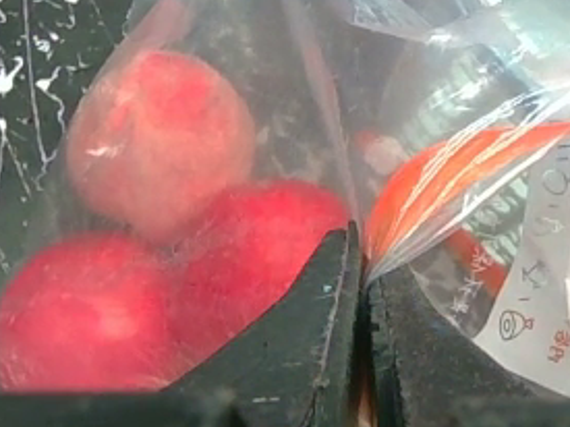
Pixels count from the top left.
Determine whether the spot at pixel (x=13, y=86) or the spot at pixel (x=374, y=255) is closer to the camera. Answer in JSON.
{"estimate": "spot at pixel (x=374, y=255)"}
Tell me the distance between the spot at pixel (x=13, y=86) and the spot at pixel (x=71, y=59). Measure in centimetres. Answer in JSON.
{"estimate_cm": 3.0}
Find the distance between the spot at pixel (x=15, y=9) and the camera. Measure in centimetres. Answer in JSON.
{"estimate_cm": 40.3}
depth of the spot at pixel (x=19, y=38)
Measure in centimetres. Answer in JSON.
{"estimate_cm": 40.0}
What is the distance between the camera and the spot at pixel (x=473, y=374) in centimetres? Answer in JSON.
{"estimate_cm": 8.6}
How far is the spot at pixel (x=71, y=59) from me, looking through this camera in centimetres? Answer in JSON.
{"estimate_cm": 40.2}
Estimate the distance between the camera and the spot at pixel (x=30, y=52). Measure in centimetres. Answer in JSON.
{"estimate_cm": 39.9}
